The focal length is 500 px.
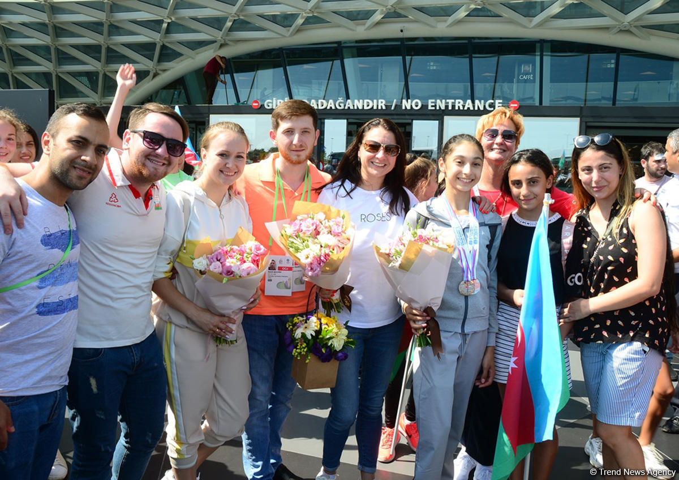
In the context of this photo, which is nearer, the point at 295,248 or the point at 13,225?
the point at 13,225

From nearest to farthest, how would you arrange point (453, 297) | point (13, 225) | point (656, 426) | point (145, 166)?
point (13, 225), point (145, 166), point (453, 297), point (656, 426)

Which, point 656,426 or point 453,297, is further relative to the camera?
point 656,426

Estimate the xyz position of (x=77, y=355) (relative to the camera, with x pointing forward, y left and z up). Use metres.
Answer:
(2.52, 1.32, -0.58)

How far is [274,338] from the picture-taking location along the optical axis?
3.32m

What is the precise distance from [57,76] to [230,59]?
9.10 m

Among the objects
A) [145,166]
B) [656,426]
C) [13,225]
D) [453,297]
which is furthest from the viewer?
[656,426]

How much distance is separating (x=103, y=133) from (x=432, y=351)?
7.46 feet

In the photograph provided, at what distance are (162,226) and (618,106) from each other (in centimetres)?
1503

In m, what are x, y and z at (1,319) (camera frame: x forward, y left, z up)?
(2.13, 1.44, -0.34)

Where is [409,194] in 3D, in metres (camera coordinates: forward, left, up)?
(3.62, -0.51, 0.33)

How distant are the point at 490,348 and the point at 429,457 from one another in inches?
31.5

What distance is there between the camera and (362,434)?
134 inches

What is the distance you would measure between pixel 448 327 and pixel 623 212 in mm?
1285

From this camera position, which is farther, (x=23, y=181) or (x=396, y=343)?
(x=396, y=343)

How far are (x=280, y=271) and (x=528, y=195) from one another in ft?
5.66

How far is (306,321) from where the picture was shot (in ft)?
10.3

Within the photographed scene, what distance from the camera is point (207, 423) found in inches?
127

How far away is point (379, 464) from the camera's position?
4.00 m

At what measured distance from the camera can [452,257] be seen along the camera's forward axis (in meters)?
3.20

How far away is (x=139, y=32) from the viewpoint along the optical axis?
18875 mm

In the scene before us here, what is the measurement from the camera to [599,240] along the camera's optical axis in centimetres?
312

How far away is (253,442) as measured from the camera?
3.29m
